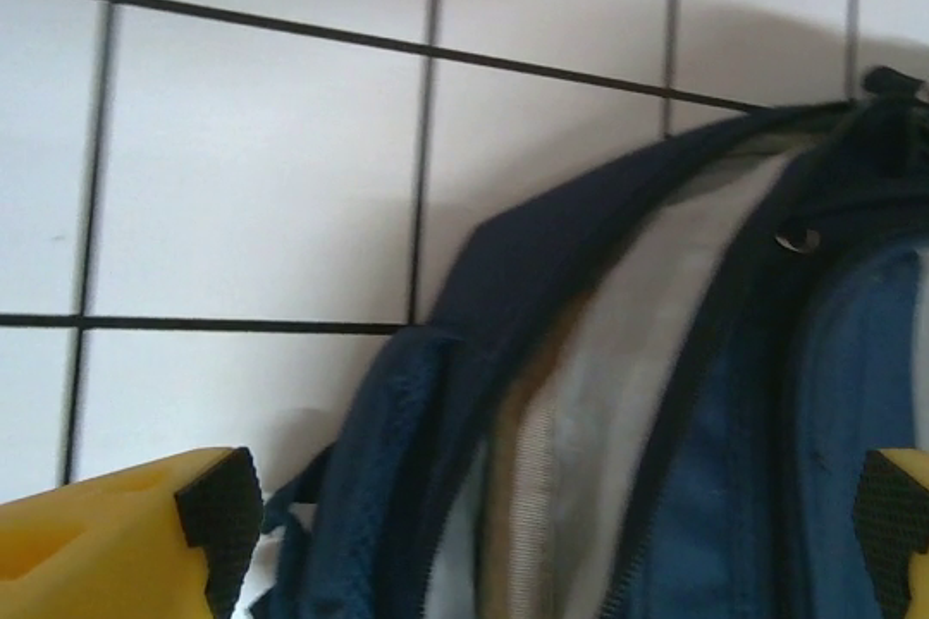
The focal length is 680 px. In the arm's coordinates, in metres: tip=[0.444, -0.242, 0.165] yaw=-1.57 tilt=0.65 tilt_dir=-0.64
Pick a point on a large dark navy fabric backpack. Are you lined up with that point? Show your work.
Large dark navy fabric backpack: at (625, 423)
Spot straight below the gripper: (397, 370)
Offset right in the image ≈ 0.045 m
Offset up in the image ≈ -0.008 m
Image right, in the arm's axes = (cos(yaw), sin(yaw)) = (cos(-1.57), sin(-1.57)) = (0.001, -1.000)
Image up, in the arm's axes = (-sin(yaw), cos(yaw)) = (1.000, 0.001)
Move = offset right · image right + offset up · image up = 0.045 · (0.001, -1.000) + (-0.008) · (1.000, 0.001) = (-0.008, -0.045) m
Goal = tip + move = (0.444, -0.242) + (-0.008, -0.045) = (0.436, -0.287) m
Length of the move = √((-0.008)² + (-0.045)²) = 0.046 m
Lined up (within 0.02 m)? 0.046 ≥ 0.02, so no
